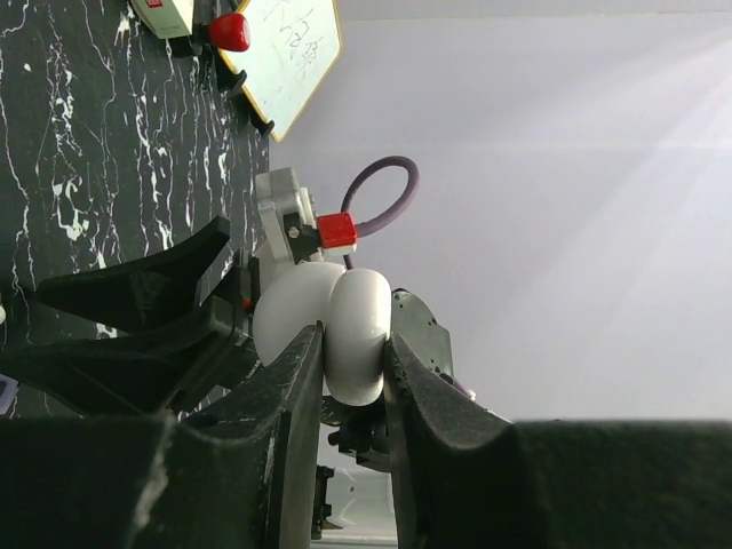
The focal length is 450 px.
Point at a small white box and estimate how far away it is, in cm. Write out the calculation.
Location: (168, 17)
Opposite edges: (141, 19), (192, 19)
Apparent size = 192 - 141 = 51 px
Actual size ~ 4.4 cm
Distance = focal length * actual size / apparent size = 450 * 4.4 / 51 = 38.8 cm
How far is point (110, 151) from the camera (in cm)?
35.2
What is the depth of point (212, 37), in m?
0.454
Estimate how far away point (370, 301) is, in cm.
14.0
